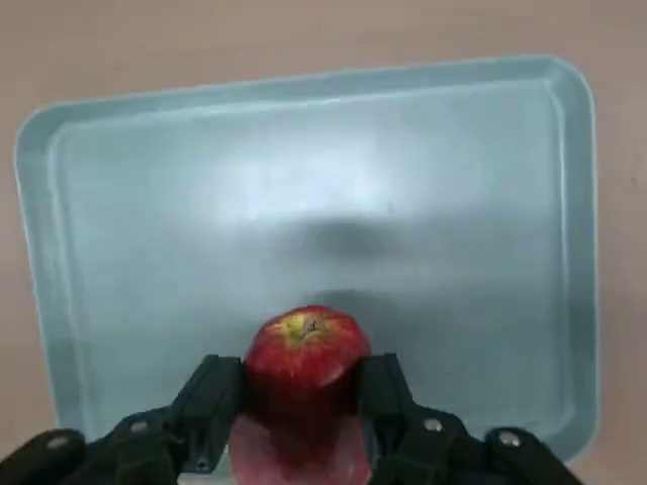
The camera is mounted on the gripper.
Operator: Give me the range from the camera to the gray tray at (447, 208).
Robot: It's 24.6 centimetres away.
